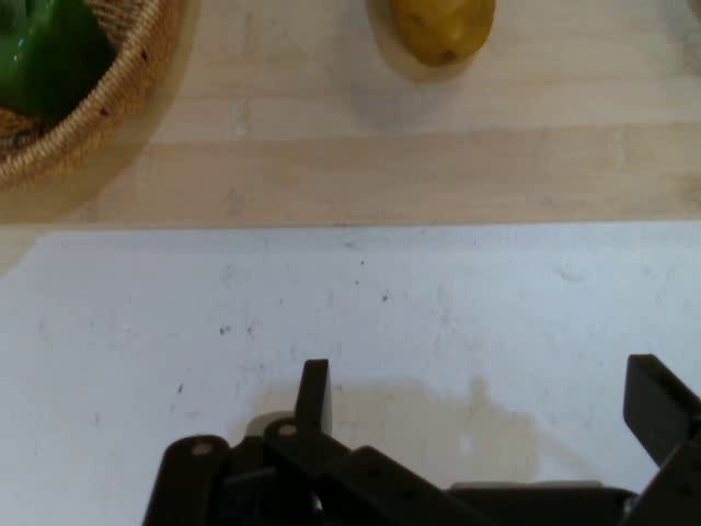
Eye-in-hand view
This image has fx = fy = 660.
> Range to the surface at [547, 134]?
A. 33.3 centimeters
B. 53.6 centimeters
A
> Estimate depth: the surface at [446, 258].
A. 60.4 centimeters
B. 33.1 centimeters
B
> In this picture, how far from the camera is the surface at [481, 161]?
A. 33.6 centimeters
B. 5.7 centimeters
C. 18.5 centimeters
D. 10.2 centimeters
A
